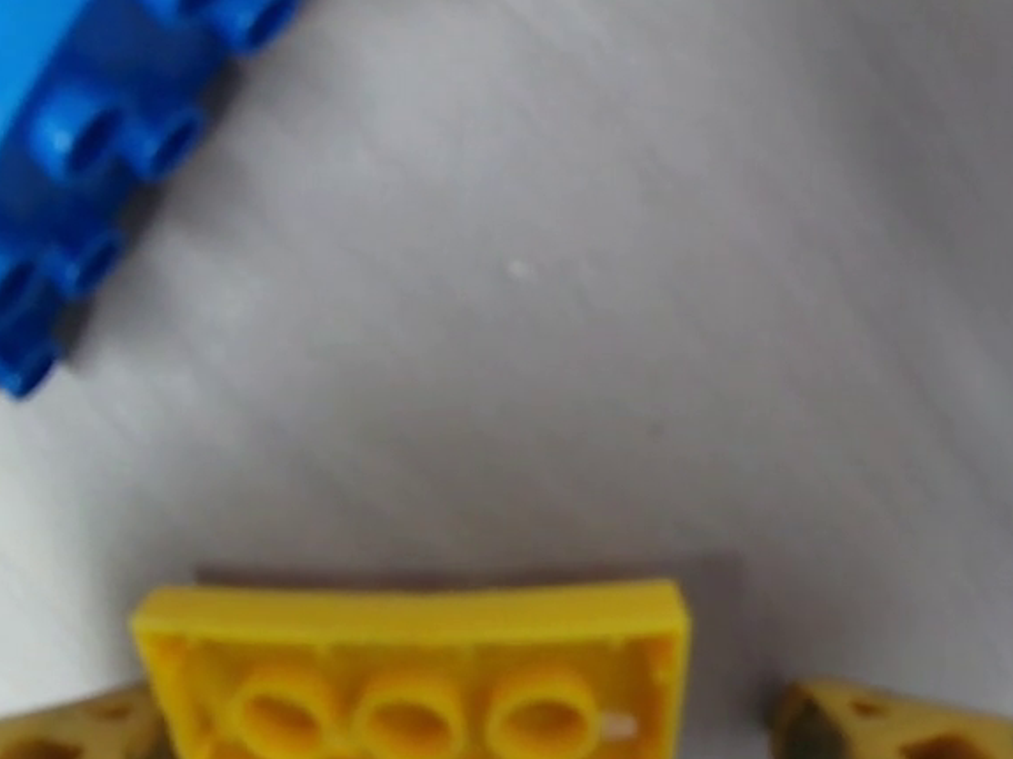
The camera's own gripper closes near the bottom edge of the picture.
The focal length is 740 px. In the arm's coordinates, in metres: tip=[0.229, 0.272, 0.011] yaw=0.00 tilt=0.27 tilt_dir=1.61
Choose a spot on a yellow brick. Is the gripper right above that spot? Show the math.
Yellow brick: at (412, 701)
Spot straight below the gripper: (515, 731)
Gap right in the picture ~ -0.013 m
Gap up in the picture ~ 0.009 m
Picture right, in the arm's axes = (cos(yaw), sin(yaw)) = (cos(0.00), sin(0.00)) = (1.000, 0.000)
Picture up, in the arm's axes = (-sin(yaw), cos(yaw)) = (0.000, 1.000)
Move = gap right * picture right + gap up * picture up = -0.013 * (1.000, 0.000) + 0.009 * (0.000, 1.000) = (-0.013, 0.009) m
New position = tip + move = (0.229, 0.272) + (-0.013, 0.009) = (0.216, 0.281) m
Distance to move = sqrt((-0.013)**2 + 0.009**2) = 0.016 m
Lined up (within 0.02 m)? 0.016 < 0.02, so yes
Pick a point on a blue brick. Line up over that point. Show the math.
Blue brick: at (45, 196)
Spot straight below the gripper: (515, 731)
Gap right in the picture ~ -0.042 m
Gap up in the picture ~ 0.070 m
Picture right, in the arm's axes = (cos(yaw), sin(yaw)) = (cos(0.00), sin(0.00)) = (1.000, 0.000)
Picture up, in the arm's axes = (-sin(yaw), cos(yaw)) = (0.000, 1.000)
Move = gap right * picture right + gap up * picture up = -0.042 * (1.000, 0.000) + 0.070 * (0.000, 1.000) = (-0.042, 0.070) m
New position = tip + move = (0.229, 0.272) + (-0.042, 0.070) = (0.187, 0.342) m
Distance to move = sqrt((-0.042)**2 + 0.070**2) = 0.082 m
Already lined up (within 0.02 m)? 0.082 >= 0.02, so no
